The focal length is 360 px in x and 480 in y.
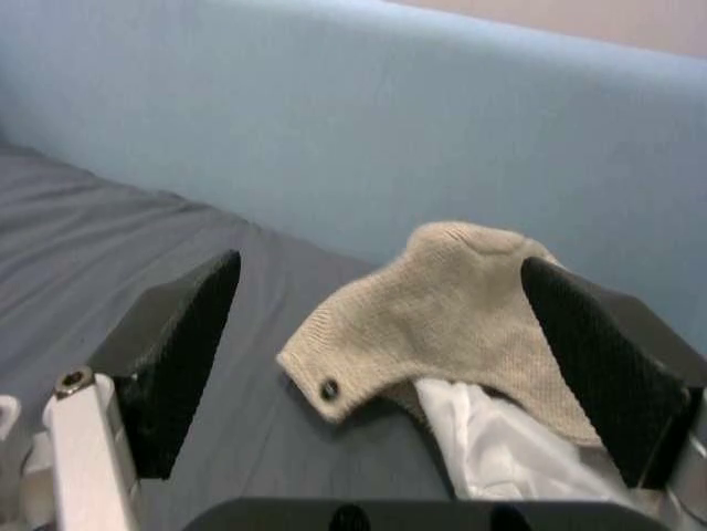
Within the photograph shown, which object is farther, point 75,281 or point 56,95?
point 56,95

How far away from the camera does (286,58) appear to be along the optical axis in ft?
2.270

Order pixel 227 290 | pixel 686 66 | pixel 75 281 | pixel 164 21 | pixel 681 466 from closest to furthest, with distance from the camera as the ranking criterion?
pixel 681 466, pixel 227 290, pixel 75 281, pixel 686 66, pixel 164 21

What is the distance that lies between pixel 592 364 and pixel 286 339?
1.341ft

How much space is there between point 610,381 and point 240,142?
2.483 feet

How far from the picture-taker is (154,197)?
2.376ft

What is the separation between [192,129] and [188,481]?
61.1cm

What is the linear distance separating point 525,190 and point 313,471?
53.6 centimetres

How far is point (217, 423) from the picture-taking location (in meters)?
0.362

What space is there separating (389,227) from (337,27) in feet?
0.973

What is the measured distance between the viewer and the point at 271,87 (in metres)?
0.712

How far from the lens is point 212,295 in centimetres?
10.5

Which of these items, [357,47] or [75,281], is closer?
[75,281]

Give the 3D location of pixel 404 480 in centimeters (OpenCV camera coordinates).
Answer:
(5.3, 15.5, 34.5)

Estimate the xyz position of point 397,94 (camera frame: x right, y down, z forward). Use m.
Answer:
(0.088, -0.237, 0.664)

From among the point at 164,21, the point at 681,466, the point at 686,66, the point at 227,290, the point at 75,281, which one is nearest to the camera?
the point at 681,466

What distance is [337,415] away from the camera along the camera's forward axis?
1.201 ft

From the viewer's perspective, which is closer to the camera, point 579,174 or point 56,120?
point 579,174

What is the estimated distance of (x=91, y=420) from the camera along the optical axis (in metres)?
0.065

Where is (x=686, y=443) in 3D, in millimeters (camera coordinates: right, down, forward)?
(69, 27, 73)

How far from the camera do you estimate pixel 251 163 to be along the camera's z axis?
0.758 meters

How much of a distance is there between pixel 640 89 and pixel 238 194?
2.464ft

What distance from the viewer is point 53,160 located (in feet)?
2.698
